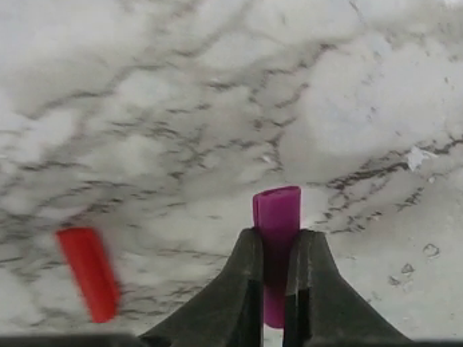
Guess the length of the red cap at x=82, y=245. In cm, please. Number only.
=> 4.1
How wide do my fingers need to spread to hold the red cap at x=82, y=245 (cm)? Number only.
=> 1.4
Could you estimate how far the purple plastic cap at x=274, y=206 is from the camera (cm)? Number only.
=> 13.9
